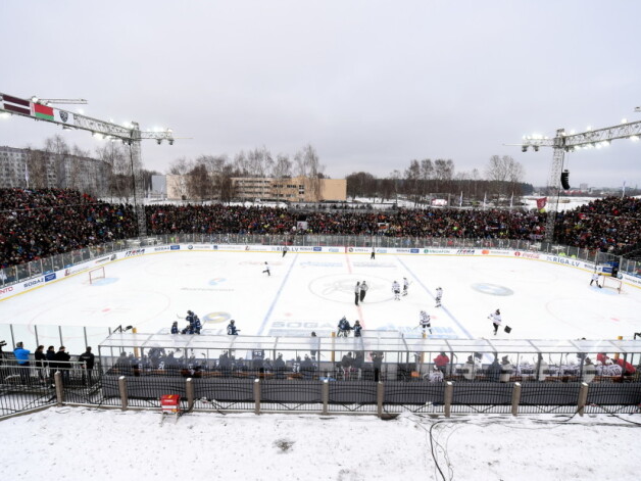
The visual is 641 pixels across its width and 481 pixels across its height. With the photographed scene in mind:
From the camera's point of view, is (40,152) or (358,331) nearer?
(358,331)

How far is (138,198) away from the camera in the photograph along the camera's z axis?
101 feet

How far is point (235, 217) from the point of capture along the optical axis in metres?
38.5

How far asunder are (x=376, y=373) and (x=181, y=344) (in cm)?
494

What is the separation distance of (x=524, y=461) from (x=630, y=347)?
4.75m

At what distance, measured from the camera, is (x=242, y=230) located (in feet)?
117

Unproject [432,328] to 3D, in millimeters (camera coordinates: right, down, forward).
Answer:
(4788, 3762, 14725)

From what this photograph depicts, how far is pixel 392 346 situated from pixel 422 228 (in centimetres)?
2878

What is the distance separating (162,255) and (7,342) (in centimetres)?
1984

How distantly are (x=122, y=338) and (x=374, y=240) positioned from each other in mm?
24952

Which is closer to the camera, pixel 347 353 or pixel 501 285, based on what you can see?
pixel 347 353

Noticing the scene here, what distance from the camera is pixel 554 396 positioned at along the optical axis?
27.9 ft

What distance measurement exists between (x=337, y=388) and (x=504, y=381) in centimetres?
418

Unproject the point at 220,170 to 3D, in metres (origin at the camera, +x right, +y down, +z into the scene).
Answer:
(-22.90, -16.20, 78.93)

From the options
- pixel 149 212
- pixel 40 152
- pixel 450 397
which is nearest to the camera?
pixel 450 397

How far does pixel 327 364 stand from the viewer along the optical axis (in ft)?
28.0

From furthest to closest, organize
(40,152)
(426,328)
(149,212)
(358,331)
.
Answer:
(40,152) → (149,212) → (426,328) → (358,331)

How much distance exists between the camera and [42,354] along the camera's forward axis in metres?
8.78

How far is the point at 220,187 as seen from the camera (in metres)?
76.3

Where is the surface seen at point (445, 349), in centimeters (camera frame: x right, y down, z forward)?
(310, 271, 853)

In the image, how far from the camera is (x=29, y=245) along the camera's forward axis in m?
21.7

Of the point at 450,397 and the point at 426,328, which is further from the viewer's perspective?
the point at 426,328

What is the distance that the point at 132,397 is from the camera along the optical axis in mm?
8509
